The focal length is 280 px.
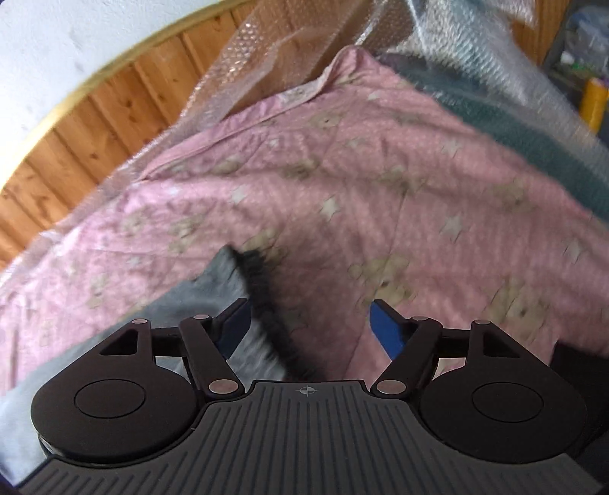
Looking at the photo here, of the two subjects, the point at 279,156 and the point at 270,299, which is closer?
the point at 270,299

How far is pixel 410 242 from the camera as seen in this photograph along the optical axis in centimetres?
26.9

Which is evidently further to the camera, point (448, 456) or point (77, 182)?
point (77, 182)

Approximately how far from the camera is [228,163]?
41.4 centimetres

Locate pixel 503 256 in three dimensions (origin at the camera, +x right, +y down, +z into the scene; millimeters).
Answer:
(186, 8, 231)

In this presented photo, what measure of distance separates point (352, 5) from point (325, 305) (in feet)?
1.441

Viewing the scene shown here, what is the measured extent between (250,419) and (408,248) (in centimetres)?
24.4

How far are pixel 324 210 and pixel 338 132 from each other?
0.155 m

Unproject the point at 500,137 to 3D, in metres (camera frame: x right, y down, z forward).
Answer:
(0.268, -0.156, 0.316)

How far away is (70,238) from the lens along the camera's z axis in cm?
41.0

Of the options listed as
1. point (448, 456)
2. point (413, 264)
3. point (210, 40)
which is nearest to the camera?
point (448, 456)

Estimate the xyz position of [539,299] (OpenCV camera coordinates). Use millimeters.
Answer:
(209, 47, 196)

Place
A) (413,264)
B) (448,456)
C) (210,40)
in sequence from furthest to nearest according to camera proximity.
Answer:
(210,40) → (413,264) → (448,456)

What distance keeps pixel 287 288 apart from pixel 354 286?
2.52 inches

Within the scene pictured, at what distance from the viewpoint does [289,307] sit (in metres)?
0.260

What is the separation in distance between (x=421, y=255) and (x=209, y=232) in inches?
9.81

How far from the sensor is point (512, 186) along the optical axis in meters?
0.270

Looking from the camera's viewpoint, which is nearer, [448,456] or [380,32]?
[448,456]

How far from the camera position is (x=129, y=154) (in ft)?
1.282

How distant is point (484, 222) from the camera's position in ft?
0.848

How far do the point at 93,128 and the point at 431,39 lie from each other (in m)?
0.582

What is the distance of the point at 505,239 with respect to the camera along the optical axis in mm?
240

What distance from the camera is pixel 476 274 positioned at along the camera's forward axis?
0.232 m
